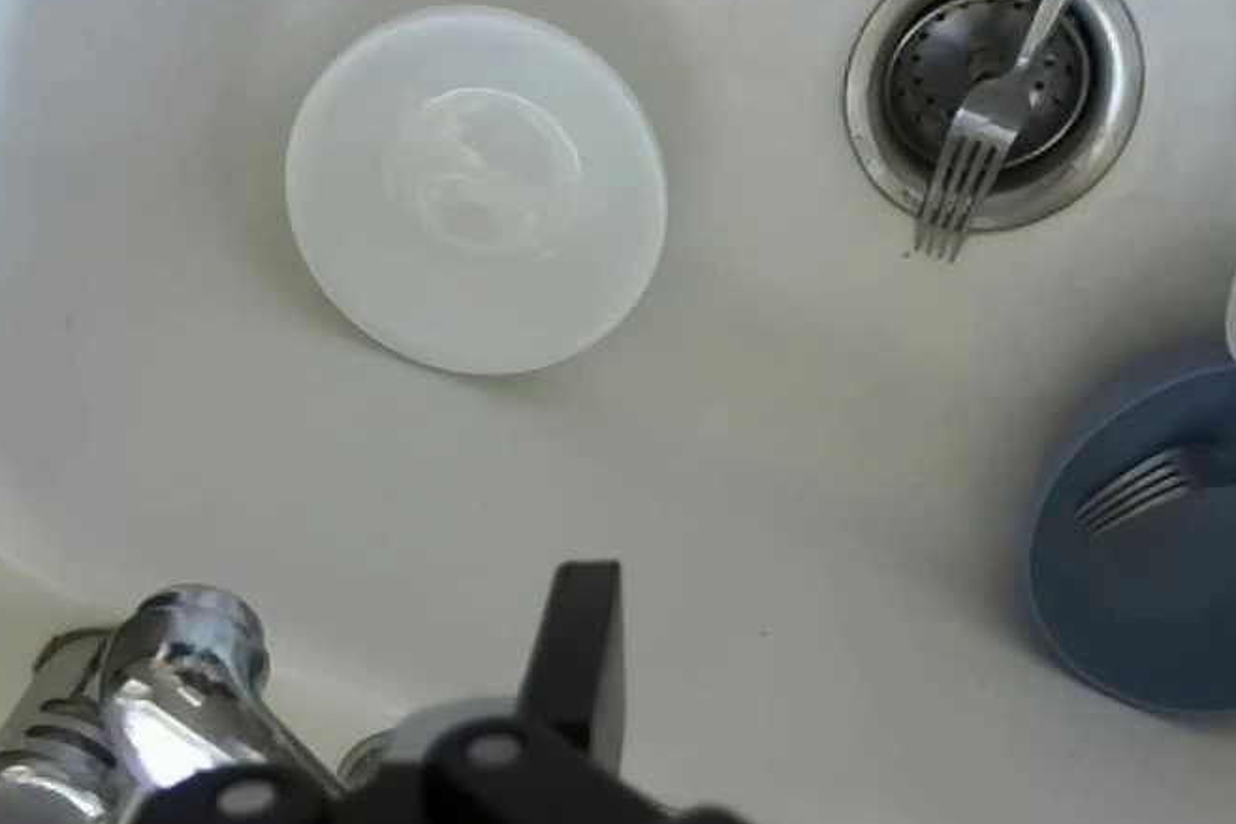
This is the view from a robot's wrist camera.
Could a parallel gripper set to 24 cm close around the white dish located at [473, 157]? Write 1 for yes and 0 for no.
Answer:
1
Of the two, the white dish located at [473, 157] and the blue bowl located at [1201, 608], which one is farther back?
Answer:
the blue bowl
